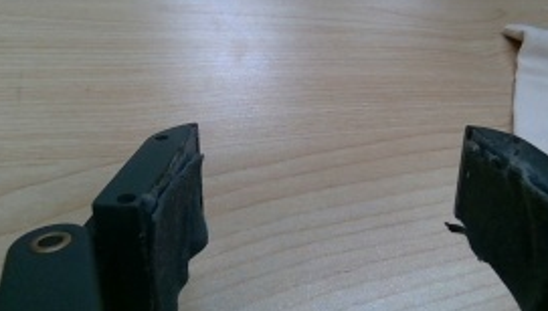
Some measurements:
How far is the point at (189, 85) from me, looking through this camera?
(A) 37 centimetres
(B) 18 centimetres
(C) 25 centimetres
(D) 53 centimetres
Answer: B
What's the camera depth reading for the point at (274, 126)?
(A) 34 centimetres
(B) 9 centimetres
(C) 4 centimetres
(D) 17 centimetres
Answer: D
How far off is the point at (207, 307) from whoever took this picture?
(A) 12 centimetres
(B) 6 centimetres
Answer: A
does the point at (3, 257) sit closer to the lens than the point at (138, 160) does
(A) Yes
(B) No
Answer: B
